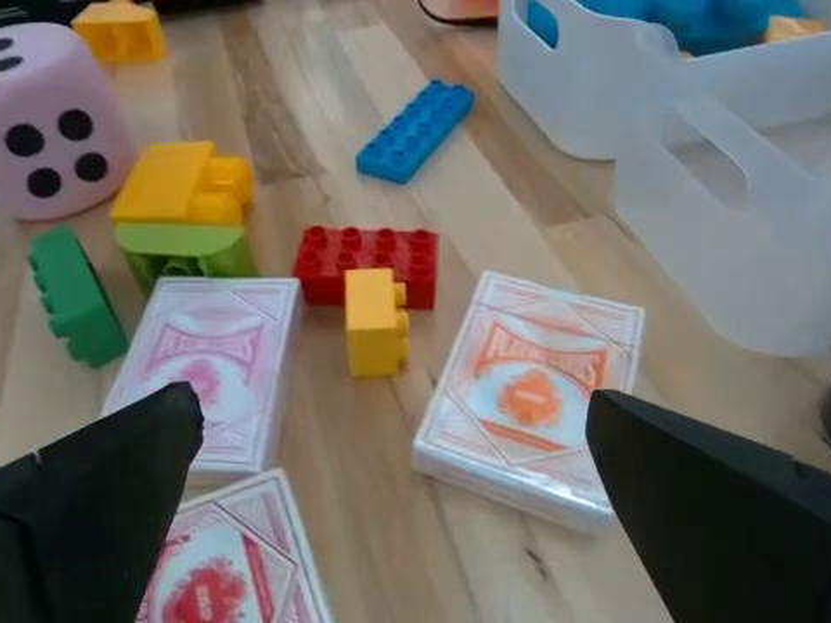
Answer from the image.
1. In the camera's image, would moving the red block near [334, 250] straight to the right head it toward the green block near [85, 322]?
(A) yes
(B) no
(B)
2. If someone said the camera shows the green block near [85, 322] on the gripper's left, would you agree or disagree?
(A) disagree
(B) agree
(B)
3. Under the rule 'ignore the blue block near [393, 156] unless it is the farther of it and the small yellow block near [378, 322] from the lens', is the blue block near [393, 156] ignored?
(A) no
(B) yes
(A)
